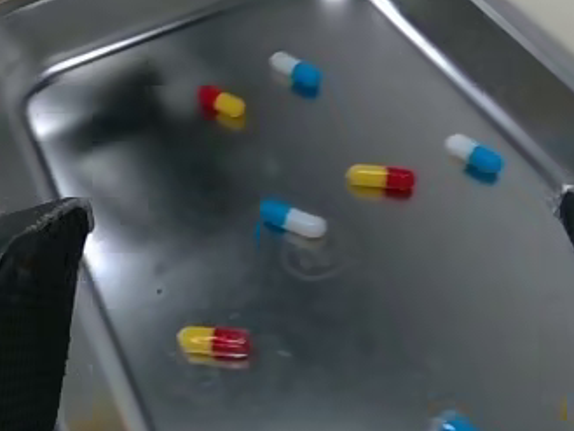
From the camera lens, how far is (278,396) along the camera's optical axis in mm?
198

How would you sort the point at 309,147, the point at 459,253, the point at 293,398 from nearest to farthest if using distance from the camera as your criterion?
1. the point at 293,398
2. the point at 459,253
3. the point at 309,147

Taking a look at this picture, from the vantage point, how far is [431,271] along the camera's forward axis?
0.220 metres

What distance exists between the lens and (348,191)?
23.9 cm

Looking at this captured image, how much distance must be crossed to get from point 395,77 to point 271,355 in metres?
0.125

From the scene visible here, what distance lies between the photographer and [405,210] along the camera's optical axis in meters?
0.233

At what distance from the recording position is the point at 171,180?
9.64 inches

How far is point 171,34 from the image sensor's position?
0.956ft

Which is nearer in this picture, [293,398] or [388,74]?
[293,398]

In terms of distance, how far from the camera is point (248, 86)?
0.271m

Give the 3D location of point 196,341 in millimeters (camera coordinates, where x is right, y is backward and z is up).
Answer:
(-27, -205, -37)

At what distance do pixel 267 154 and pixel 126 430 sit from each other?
10.8 centimetres

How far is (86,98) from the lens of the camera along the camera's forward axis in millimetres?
270

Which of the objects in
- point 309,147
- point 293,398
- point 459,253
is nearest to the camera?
point 293,398

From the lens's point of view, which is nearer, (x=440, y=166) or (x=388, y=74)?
(x=440, y=166)

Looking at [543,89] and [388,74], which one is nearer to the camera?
[543,89]

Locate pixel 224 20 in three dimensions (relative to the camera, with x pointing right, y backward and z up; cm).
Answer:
(-2.8, -29.5, 8.6)

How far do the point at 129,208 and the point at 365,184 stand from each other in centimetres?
8.3

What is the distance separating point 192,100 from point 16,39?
0.255 feet

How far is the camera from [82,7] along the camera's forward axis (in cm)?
28.0

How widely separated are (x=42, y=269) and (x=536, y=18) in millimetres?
256

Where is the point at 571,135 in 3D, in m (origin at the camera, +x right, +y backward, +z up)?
(0.097, -0.236, 0.028)
